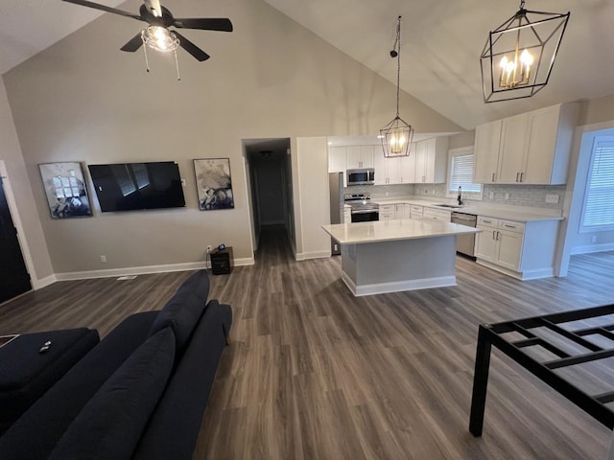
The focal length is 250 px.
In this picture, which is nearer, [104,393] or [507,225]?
[104,393]

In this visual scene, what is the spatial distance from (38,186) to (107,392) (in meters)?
5.16

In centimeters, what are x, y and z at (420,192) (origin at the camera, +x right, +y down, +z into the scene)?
(305, -102, 683)

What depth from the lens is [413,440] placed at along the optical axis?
1618 mm

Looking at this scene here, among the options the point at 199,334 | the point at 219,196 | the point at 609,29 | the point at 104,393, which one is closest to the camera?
the point at 104,393

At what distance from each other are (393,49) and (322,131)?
1.65 m

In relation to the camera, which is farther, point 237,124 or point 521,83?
point 237,124

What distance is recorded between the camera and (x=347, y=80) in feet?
15.4

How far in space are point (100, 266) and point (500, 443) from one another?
594 cm

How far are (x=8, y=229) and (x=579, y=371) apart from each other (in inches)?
285

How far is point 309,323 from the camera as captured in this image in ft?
9.63

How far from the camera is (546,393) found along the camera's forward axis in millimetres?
1912

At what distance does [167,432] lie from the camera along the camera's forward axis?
3.63 ft

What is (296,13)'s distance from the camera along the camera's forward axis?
412cm

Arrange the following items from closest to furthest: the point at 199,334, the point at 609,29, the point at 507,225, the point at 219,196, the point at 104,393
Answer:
the point at 104,393 → the point at 199,334 → the point at 609,29 → the point at 507,225 → the point at 219,196

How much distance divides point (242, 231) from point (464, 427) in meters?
4.17

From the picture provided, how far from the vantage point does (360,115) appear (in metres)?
4.85

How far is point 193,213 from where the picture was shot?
4.72 m

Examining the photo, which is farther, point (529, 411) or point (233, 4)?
point (233, 4)

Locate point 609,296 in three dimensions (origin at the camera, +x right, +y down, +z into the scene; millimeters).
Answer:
(3814, 840, 3205)

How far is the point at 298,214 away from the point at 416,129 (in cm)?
293

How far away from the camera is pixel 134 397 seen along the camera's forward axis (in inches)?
41.5

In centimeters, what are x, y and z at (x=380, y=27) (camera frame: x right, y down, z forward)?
(104, -288, 361)
